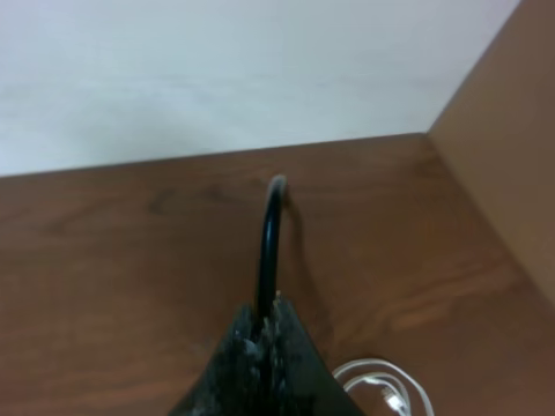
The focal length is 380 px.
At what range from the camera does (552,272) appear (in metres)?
0.60

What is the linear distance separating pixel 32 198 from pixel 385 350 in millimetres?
535

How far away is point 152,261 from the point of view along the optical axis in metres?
0.50

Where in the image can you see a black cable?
[268, 231]

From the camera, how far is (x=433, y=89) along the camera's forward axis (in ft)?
2.27

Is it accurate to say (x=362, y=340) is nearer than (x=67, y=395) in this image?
No

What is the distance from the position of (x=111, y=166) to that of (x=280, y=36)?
325 mm

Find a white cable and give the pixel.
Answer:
(382,376)

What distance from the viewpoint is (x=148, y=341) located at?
1.453 ft

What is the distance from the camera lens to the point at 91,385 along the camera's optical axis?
0.40 metres

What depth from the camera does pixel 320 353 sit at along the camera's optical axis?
0.48 m

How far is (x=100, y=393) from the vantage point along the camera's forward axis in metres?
0.40

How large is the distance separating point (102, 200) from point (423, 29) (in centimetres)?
54.9

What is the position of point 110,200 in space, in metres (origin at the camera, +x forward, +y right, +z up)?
(0.547, -0.250, 0.011)

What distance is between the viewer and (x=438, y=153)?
76.5cm

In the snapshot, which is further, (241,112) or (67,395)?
(241,112)

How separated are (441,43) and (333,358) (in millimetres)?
510

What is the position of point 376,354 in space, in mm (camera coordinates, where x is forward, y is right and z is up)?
(493, 127, -189)

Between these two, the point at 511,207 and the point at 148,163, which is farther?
the point at 511,207
